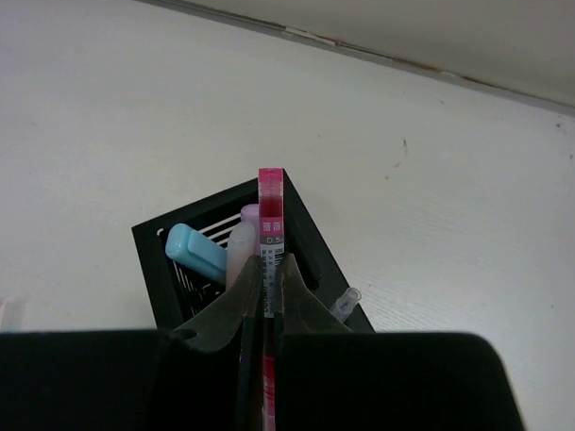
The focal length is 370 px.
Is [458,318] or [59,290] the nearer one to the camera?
[458,318]

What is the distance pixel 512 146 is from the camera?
40.5cm

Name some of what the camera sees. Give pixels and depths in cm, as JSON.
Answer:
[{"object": "pink pen", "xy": [270, 197], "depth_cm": 14.4}]

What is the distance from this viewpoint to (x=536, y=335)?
307 mm

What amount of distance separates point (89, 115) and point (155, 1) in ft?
0.835

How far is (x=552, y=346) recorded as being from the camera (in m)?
0.302

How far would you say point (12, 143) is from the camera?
1.499ft

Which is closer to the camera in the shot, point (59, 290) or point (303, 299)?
point (303, 299)

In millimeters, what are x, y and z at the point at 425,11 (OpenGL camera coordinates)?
(166, 245, -443)

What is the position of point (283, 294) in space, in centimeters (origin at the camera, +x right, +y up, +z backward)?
(-0.1, -2.1, -9.9)

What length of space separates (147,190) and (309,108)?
8.31 inches

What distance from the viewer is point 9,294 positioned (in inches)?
14.03

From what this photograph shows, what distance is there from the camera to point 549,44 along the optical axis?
1.347 feet

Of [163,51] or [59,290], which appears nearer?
[59,290]

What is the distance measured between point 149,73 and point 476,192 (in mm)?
438

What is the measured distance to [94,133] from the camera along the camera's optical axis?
456 millimetres

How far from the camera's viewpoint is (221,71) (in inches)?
19.66

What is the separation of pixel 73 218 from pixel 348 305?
0.335m
